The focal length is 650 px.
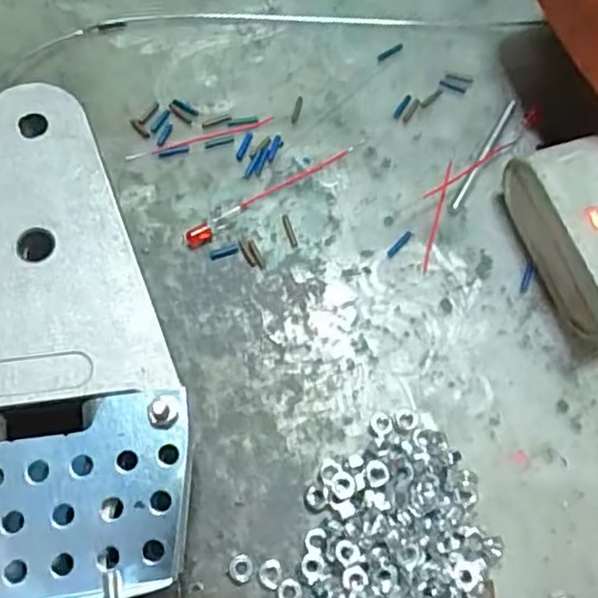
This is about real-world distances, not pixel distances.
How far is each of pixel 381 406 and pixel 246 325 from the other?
49 millimetres

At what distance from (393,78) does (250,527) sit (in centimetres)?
16.4

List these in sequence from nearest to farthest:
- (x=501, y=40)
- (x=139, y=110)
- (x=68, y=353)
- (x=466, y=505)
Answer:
(x=68, y=353) → (x=466, y=505) → (x=139, y=110) → (x=501, y=40)

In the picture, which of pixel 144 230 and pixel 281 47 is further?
pixel 281 47

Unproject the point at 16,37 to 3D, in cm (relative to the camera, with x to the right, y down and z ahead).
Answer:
(-10.6, -9.8, 24.4)

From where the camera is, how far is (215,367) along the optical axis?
0.199 meters

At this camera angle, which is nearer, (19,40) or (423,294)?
(423,294)

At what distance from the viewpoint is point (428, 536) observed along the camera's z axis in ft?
0.588

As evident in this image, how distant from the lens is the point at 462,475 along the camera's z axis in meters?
0.188

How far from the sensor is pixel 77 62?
0.236m

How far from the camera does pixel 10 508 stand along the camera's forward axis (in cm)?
14.8

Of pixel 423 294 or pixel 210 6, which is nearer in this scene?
pixel 423 294

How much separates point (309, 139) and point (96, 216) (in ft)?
0.290

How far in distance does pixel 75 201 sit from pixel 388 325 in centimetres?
10.1

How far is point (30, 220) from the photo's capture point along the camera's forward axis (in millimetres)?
171

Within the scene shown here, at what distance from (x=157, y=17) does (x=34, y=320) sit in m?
0.140

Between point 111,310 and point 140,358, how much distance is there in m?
0.015

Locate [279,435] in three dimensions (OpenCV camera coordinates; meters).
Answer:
(-0.006, 0.041, 0.193)

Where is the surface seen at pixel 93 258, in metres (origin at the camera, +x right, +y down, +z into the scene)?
(-0.053, -0.011, 0.168)

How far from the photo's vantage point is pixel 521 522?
7.39 inches

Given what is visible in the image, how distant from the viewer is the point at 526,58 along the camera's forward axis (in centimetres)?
24.6

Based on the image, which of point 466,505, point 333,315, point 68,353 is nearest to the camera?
point 68,353

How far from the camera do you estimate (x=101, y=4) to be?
247mm
